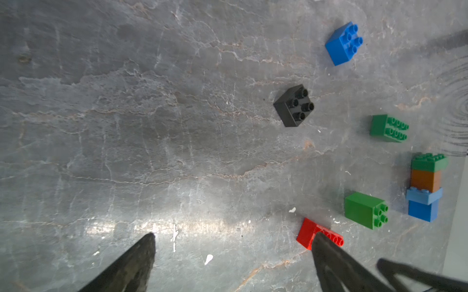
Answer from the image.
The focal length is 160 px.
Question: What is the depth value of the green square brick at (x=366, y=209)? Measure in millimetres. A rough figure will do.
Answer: 230mm

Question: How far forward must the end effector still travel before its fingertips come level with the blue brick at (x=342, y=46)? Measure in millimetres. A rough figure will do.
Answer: 167mm

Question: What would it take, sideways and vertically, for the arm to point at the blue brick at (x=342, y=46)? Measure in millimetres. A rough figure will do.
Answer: 133mm right and 102mm up

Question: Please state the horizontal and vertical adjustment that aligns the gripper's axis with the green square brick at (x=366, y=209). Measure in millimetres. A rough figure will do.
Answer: 189mm right and 88mm down

